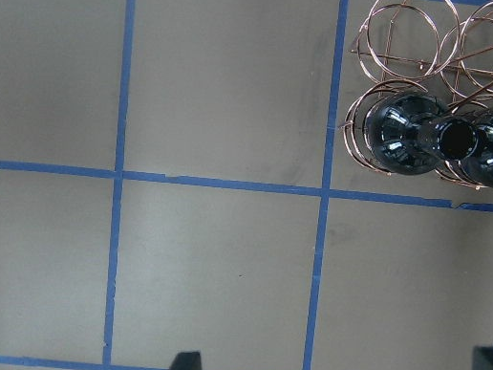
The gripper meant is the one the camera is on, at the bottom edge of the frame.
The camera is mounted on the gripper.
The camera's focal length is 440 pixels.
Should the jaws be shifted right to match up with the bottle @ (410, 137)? yes
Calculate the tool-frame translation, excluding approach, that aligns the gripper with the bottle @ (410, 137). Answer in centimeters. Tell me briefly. You'd move 7.0 centimeters to the right and 8.1 centimeters up.
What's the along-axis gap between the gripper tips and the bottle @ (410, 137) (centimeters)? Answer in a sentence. In the pointing direction, the distance still to close between the jaws and the bottle @ (410, 137) is 18.7 centimeters.
